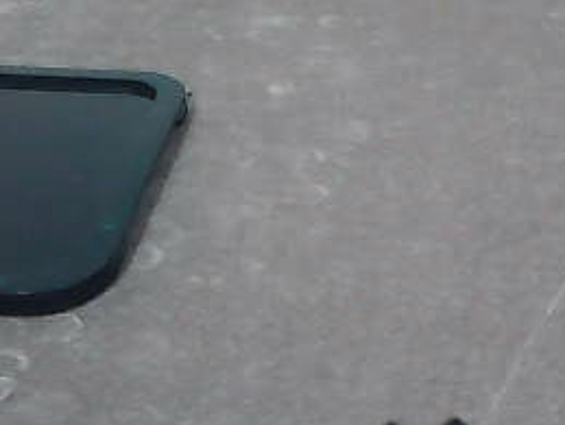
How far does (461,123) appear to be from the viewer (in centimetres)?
43.6

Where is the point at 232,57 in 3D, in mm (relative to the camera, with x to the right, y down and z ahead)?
(-24, -77, 494)

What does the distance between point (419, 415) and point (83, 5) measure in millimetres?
344

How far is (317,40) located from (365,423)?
275mm

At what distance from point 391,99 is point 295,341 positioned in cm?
17.8

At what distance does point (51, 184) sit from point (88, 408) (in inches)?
4.71

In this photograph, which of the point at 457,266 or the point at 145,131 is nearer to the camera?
the point at 457,266

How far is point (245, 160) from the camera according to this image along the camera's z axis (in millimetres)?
411

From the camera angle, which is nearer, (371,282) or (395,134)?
(371,282)

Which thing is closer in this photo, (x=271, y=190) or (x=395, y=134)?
(x=271, y=190)

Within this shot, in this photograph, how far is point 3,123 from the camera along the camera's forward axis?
0.429m

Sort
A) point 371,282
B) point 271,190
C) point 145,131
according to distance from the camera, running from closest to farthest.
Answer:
point 371,282
point 271,190
point 145,131

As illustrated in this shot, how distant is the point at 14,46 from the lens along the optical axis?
1.649 ft

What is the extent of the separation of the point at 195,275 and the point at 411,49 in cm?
21.6

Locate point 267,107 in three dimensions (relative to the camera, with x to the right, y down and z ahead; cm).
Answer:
(-0.7, -4.7, 44.9)

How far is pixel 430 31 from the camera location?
1.723ft

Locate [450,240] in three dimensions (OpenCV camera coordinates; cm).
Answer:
(6.2, 1.1, 36.0)

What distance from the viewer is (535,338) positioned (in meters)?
0.312

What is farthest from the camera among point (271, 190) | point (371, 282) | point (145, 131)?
point (145, 131)

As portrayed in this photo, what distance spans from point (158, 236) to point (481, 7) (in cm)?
27.6

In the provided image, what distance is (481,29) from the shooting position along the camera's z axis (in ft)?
1.726

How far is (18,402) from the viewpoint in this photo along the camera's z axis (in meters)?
0.296

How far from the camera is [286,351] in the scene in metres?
0.310
